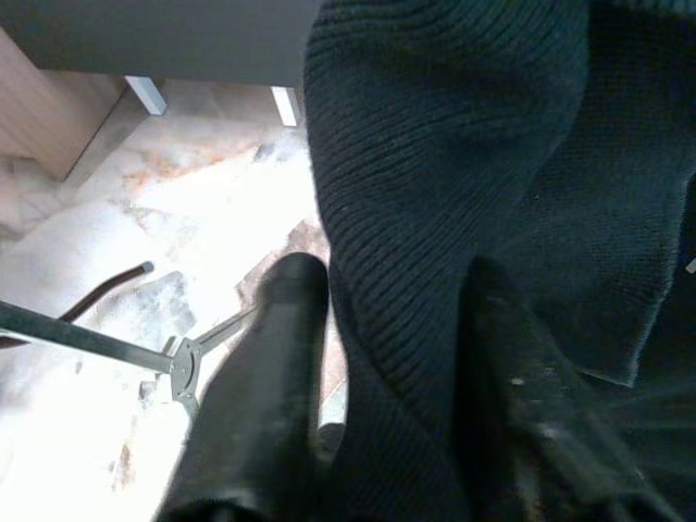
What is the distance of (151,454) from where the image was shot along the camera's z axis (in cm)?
76.9

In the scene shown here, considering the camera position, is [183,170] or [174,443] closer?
[174,443]

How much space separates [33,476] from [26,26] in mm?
861

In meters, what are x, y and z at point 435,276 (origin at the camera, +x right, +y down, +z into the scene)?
(0.013, 0.002, 0.063)

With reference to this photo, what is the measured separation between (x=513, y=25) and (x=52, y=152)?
1.239m

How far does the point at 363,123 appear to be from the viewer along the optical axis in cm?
6.3

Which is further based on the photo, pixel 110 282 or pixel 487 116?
pixel 110 282

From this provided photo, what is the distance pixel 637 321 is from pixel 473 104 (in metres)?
0.070

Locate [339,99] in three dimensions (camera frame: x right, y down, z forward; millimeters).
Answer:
(-1, -25, 65)

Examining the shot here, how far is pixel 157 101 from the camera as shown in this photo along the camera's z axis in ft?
3.647

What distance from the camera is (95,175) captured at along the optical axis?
107.9 cm

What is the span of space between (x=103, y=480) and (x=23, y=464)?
0.167 m

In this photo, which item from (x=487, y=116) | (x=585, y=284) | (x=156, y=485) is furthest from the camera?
(x=156, y=485)

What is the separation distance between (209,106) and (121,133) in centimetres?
24.3

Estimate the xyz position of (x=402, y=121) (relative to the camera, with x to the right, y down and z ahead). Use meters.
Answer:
(0.008, -0.020, 0.062)

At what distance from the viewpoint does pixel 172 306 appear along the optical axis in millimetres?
886

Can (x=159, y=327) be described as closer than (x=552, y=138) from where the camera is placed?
No

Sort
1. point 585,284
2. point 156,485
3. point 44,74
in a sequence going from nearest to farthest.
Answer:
point 585,284 < point 156,485 < point 44,74

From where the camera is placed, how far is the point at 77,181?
42.44 inches

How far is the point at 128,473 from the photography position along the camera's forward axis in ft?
2.491

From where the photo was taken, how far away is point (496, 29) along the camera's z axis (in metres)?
0.056

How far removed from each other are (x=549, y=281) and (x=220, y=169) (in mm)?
1021

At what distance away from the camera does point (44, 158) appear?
1.018 m
